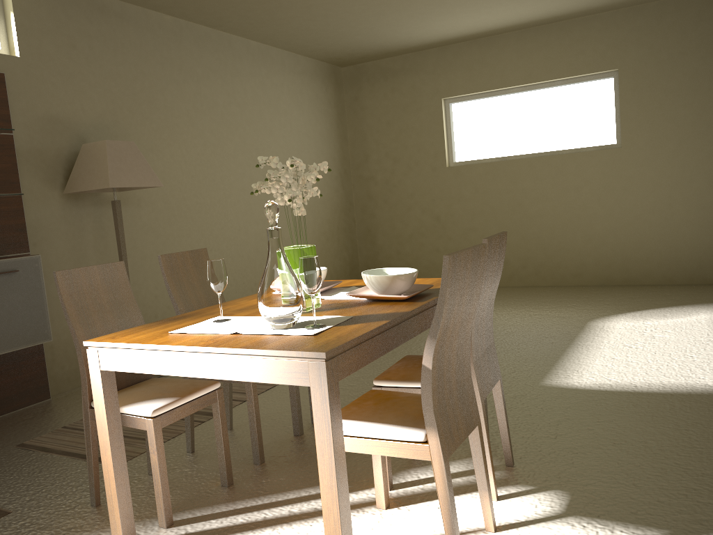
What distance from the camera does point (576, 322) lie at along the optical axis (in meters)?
5.32

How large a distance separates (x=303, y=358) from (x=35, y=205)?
11.3ft

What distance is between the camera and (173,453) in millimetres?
3154

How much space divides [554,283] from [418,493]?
17.4ft

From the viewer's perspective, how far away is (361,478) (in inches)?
105

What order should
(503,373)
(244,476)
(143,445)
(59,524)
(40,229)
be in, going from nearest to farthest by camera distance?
(59,524) < (244,476) < (143,445) < (503,373) < (40,229)

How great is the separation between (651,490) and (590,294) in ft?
14.8

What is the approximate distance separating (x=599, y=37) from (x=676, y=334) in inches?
145

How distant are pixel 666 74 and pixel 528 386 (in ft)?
14.7

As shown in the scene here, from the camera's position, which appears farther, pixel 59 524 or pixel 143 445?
pixel 143 445

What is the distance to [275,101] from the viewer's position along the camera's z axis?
690cm

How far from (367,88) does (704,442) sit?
251 inches

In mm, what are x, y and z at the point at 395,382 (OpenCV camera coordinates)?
(157, 458, 2471)

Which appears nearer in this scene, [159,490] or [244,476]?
[159,490]

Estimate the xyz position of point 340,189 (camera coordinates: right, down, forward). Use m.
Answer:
(-0.22, -1.02, 8.12)

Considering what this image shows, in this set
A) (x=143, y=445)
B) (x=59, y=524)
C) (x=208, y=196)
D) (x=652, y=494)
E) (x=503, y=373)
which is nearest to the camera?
(x=652, y=494)

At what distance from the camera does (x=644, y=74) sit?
657 centimetres

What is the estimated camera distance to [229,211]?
617 centimetres

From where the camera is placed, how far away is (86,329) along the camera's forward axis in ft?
8.48

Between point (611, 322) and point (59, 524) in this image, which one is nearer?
point (59, 524)

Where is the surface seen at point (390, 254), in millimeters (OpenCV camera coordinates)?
(462, -173, 8274)

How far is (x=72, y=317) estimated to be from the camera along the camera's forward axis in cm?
255

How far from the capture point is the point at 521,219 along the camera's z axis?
739 centimetres
